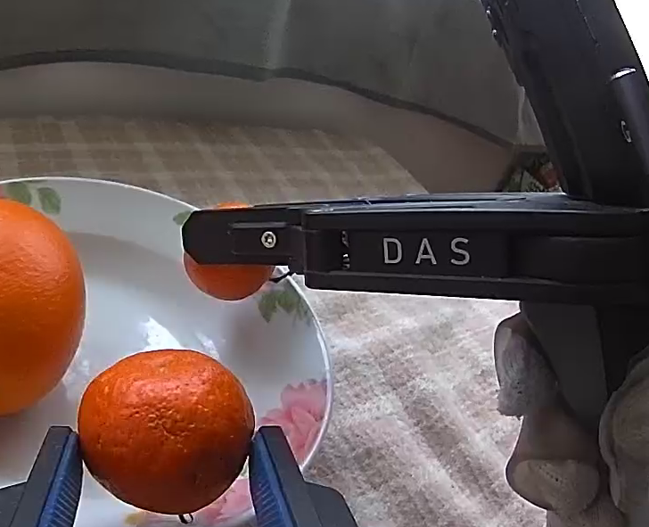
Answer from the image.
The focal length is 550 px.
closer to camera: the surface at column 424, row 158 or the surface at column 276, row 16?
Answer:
the surface at column 276, row 16
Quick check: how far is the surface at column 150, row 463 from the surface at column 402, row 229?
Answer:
2.8 inches
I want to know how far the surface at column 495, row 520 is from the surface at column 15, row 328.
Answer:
8.5 inches
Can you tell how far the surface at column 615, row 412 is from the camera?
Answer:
5.3 inches
